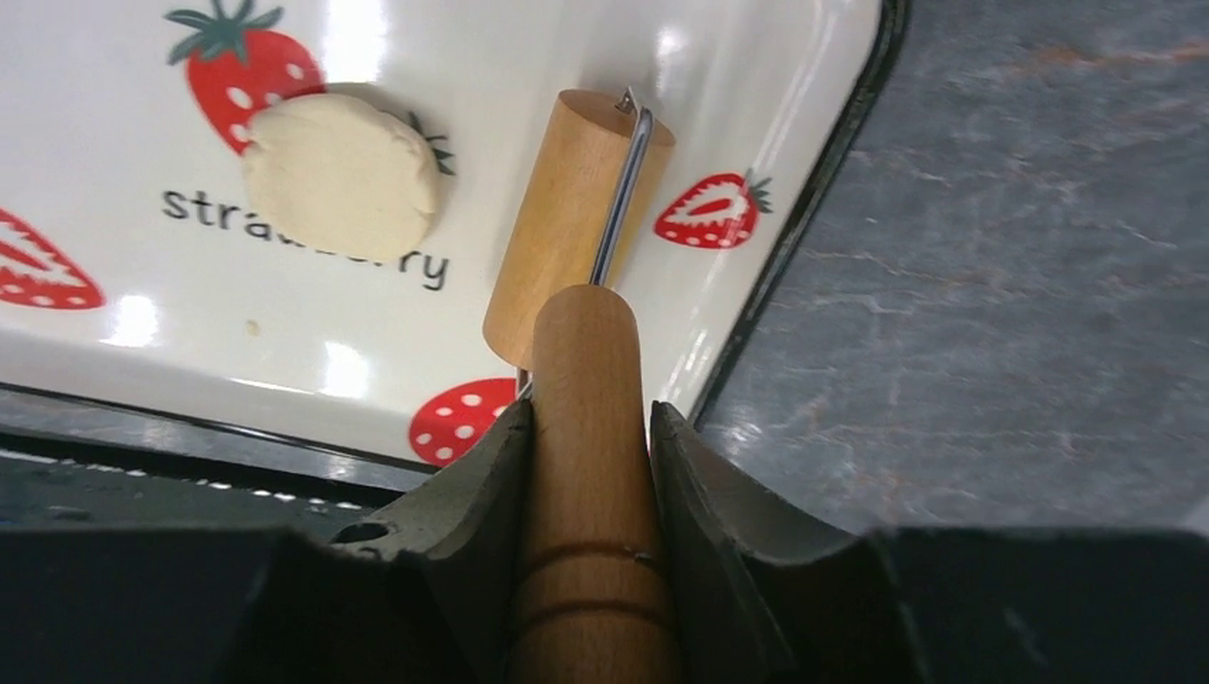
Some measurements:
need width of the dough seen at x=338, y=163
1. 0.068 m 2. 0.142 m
1
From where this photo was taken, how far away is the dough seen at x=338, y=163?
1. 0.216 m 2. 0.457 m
1
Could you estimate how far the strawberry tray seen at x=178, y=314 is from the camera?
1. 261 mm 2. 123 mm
1
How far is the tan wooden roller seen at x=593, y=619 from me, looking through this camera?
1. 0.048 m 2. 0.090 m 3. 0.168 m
2
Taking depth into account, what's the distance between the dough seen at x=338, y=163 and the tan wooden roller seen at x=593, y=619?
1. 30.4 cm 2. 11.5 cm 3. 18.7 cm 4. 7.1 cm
3
